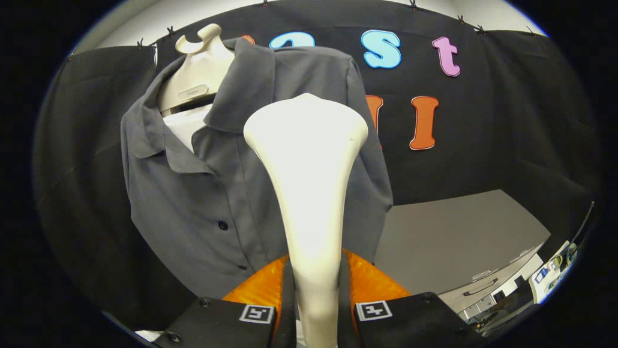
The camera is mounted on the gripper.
Query: Seen from the camera, which is farther off, the spot at (337,216) or the spot at (406,116)? Answer in a sentence.
Result: The more distant is the spot at (406,116).
Query: Seen from the camera, which is farther off, the spot at (289,63) or the spot at (200,232)? Answer in a sentence.
Result: The more distant is the spot at (200,232).
Query: Seen from the camera, which is farther off, the spot at (201,295) or the spot at (178,76)? Answer in a sentence.
Result: The more distant is the spot at (201,295).
Query: Next, the distance between the spot at (201,295) and the spot at (337,216). Give it in millimetres. No need to be exact. Tell me briefly.
Result: About 433 mm, straight-line.
